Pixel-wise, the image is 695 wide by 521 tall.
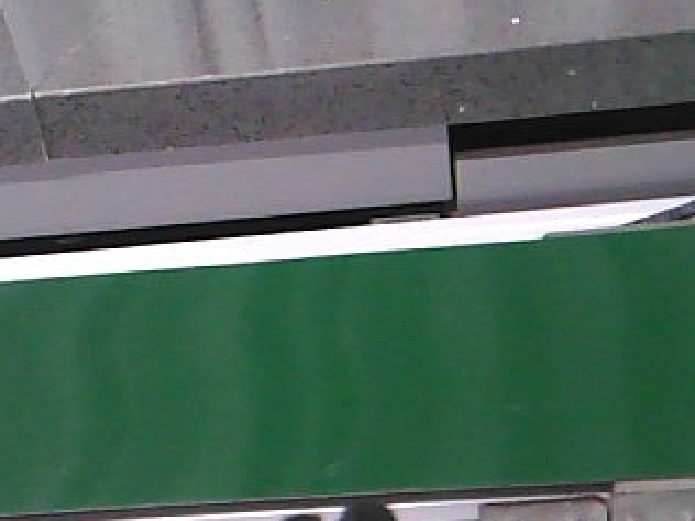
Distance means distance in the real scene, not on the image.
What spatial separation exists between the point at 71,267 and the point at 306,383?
0.301 metres

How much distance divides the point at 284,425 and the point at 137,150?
30.1 centimetres

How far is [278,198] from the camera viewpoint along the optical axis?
24.15 inches

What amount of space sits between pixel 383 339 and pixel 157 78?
27.6 centimetres

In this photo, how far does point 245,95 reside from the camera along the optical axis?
0.574 meters

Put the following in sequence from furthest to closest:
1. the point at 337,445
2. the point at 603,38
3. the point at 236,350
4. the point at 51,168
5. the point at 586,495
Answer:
1. the point at 51,168
2. the point at 603,38
3. the point at 236,350
4. the point at 337,445
5. the point at 586,495

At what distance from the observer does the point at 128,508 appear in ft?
0.982

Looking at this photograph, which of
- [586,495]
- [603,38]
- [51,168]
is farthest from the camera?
[51,168]

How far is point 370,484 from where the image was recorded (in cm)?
29.7

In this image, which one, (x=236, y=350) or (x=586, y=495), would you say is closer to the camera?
(x=586, y=495)

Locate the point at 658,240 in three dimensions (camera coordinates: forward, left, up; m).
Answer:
(0.406, -0.116, 0.007)

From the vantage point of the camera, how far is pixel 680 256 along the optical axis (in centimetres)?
39.4

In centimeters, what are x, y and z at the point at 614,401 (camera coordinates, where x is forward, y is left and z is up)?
(31.8, -7.8, -4.1)

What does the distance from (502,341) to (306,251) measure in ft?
0.824

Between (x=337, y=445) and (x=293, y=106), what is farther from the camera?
(x=293, y=106)

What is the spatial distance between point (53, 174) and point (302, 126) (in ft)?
0.475

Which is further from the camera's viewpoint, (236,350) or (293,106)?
(293,106)

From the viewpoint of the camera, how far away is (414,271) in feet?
1.334

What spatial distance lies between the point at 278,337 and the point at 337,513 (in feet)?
0.320

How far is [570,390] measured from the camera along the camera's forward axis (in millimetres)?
327

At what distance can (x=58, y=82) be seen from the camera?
59.6 centimetres

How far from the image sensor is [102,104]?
578 mm

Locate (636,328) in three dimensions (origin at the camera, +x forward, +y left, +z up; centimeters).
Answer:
(35.4, -9.4, -2.2)
